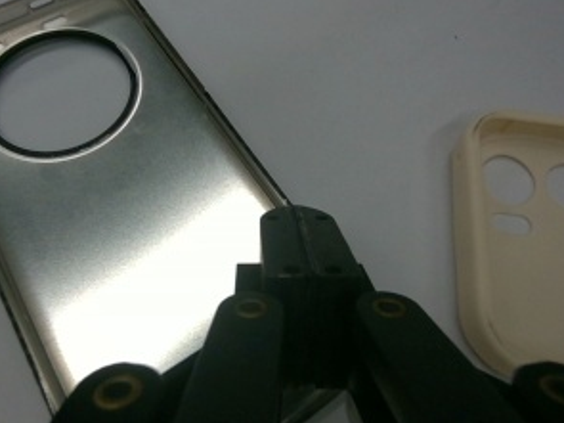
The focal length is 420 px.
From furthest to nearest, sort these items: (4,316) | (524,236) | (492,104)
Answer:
(492,104)
(524,236)
(4,316)

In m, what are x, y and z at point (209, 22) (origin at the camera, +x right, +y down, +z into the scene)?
(-0.030, -0.077, 0.168)

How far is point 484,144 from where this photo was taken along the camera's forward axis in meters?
0.149

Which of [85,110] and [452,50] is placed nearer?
[85,110]

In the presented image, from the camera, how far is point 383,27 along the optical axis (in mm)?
172

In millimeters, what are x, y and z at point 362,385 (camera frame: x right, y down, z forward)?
(13, 29, 69)

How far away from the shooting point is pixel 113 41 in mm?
159

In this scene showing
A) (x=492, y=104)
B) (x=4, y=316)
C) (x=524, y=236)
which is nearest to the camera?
(x=4, y=316)

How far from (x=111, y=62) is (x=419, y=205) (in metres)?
0.125

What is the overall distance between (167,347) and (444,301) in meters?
0.082

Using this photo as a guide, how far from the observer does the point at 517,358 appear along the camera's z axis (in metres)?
0.117

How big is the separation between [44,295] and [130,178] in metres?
0.044

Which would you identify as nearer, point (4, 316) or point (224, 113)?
point (4, 316)

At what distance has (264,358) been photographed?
0.184ft

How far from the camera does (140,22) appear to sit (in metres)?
0.163

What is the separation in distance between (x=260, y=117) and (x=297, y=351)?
3.76 inches

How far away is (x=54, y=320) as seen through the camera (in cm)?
11.4

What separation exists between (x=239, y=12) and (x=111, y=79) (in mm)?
60

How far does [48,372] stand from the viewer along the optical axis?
0.108 meters

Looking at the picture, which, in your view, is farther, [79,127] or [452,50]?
[452,50]

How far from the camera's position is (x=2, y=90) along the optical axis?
147 millimetres

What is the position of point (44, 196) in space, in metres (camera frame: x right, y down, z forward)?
(-0.077, -0.005, 0.130)
